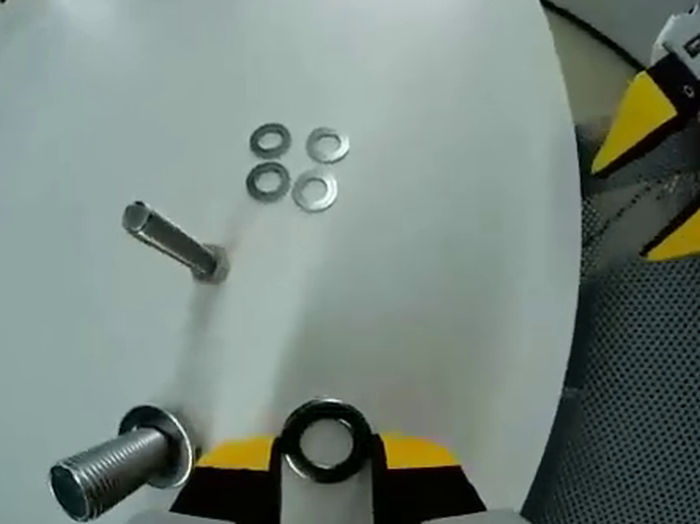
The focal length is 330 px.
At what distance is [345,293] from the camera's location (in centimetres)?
13.1

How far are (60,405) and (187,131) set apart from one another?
15.8 cm

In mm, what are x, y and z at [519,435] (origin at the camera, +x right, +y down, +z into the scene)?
(79, 76, 121)

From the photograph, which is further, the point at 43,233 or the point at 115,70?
the point at 115,70

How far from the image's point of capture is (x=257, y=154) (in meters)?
0.142

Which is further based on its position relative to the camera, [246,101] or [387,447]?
[246,101]

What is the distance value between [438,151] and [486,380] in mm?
104

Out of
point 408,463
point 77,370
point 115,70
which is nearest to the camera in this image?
point 408,463

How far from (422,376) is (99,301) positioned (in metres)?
0.149

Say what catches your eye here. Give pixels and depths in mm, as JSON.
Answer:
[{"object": "smooth white table", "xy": [428, 269], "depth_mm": 135}, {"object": "shiny metal washer", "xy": [326, 439], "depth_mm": 117}, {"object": "slimmer plain bolt", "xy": [175, 241], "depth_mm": 89}, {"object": "thick threaded stud", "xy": [118, 468], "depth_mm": 71}]

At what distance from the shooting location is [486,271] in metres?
0.136

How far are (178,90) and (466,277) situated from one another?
178 millimetres

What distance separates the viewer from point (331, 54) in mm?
160

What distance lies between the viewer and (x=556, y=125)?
160 mm

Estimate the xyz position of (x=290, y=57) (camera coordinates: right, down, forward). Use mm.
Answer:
(-30, -115, 158)

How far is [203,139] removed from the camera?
144mm

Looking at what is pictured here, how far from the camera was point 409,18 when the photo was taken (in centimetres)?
17.3

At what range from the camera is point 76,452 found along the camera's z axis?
10.4 cm
